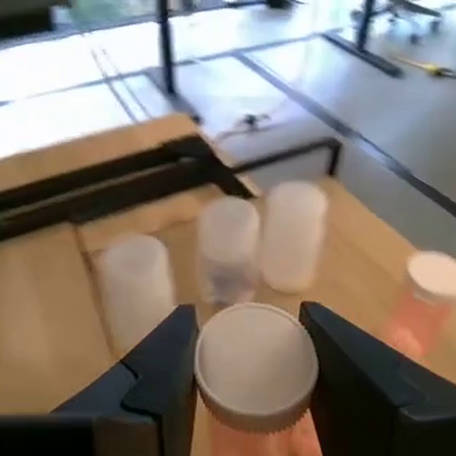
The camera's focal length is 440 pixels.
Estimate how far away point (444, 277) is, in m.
0.193
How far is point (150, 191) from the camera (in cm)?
57.7
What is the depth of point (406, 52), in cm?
296.2
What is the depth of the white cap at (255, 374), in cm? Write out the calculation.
True size ≈ 2.7 cm
Edges: (255, 303), (255, 433)
Size in the image = 433 - 303 = 130 px
Depth = focal length × true size / size in the image = 440 × 2.7 / 130 = 9.1 cm
